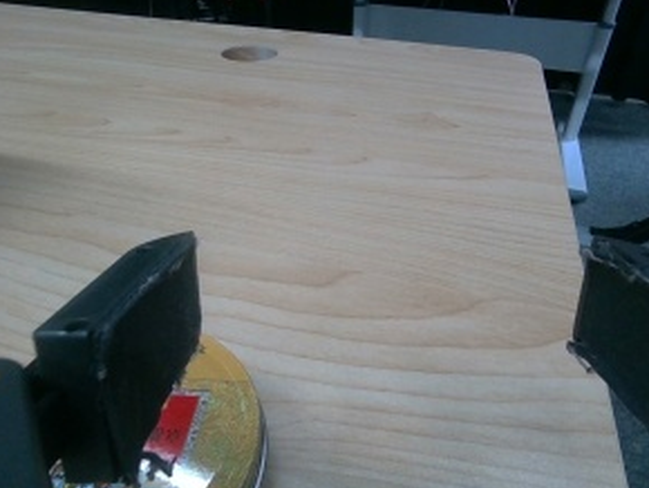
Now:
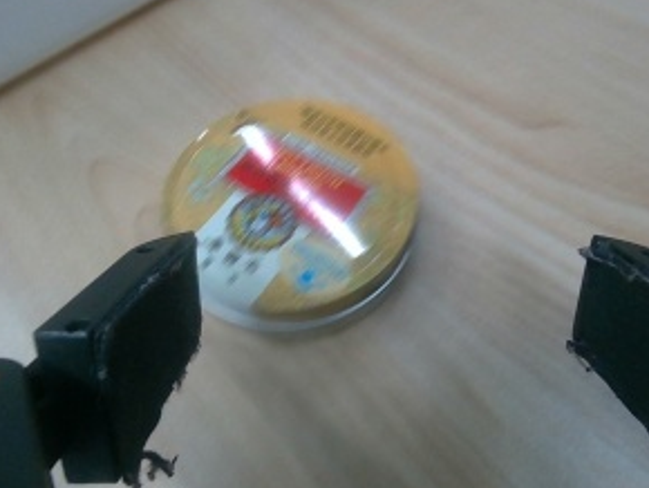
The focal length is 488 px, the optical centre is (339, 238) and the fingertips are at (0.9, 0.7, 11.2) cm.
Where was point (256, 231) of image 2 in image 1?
out of view
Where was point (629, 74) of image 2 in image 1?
[380, 220]
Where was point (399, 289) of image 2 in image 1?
out of view
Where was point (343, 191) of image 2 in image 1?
[173, 410]
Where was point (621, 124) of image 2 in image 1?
[392, 258]
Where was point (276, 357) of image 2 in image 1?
out of view
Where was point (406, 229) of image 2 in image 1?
[255, 419]
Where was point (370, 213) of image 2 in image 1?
[211, 421]
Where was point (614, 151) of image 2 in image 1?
[397, 280]
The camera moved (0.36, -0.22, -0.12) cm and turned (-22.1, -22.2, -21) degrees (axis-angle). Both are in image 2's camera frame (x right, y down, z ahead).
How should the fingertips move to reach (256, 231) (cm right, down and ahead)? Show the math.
In image 1: out of view, so can't triangulate
Depth ≈ 12.6 cm
Right of the camera = (x - centre x) × depth / focal length = (256 - 339) × 12.6 / 488 = -2.1 cm
Down from the camera = (y - centre y) × depth / focal length = (231 - 238) × 12.6 / 488 = -0.2 cm
Offset = (right, down, depth) - fingertips = (-2.1, -0.2, 12.6) - (0.9, 0.7, 11.2) = (-3.0, -0.9, 1.4) cm
Between the fingers? no
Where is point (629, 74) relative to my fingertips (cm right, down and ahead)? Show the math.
In image 1: (380, 220)
Lens distortion: small, but the point shifts too little to triangulate reliably
Depth ≈ 18.8 cm
Right of the camera ≈ 11.3 cm
Down from the camera ≈ -6.4 cm
Offset = (right, down, depth) - fingertips = (11.3, -6.4, 18.8) - (0.9, 0.7, 11.2) = (10.4, -7.1, 7.6) cm
Between the fingers? no
